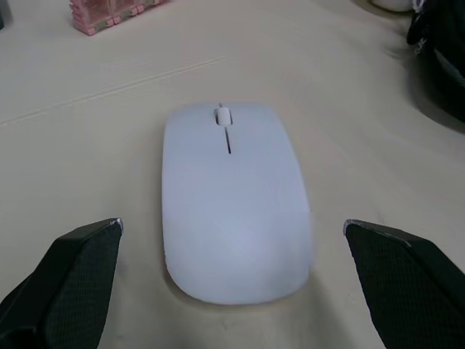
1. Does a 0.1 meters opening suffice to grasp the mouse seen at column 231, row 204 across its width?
Yes
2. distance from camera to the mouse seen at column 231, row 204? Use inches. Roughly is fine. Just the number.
5
